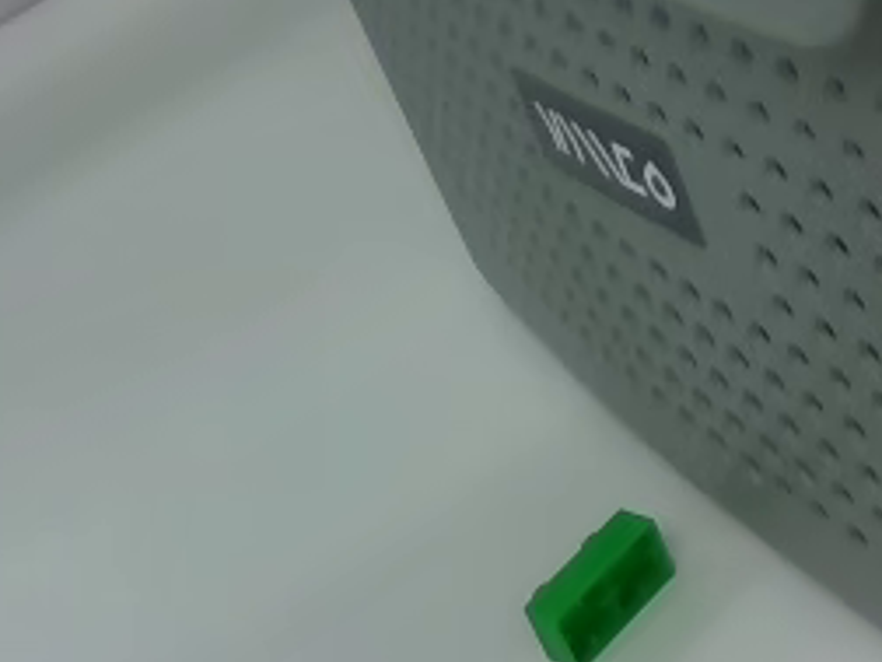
If x were measured rightward from the left edge, which of the green block at column 621, row 569 and the image centre would have the higher x, the centre or the object?
(1) the object (2) the centre
Answer: 1
If you had to point to where the green block at column 621, row 569 isn't, would you point right or left of centre?
(1) left (2) right
Answer: 1
